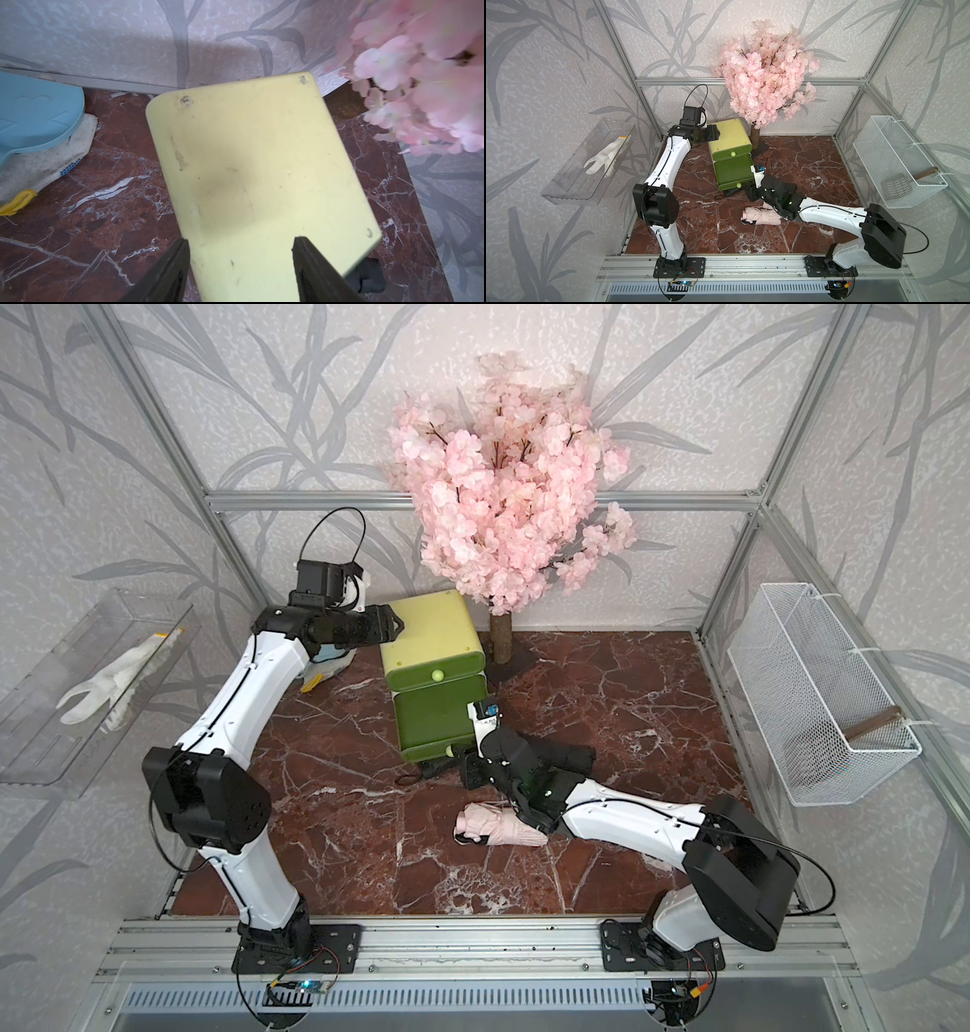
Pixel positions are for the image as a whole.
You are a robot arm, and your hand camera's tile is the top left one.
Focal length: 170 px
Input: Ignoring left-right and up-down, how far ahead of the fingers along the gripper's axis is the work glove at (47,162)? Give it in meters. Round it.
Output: That'd be 0.17m.
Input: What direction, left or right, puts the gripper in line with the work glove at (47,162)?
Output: I'd say left.
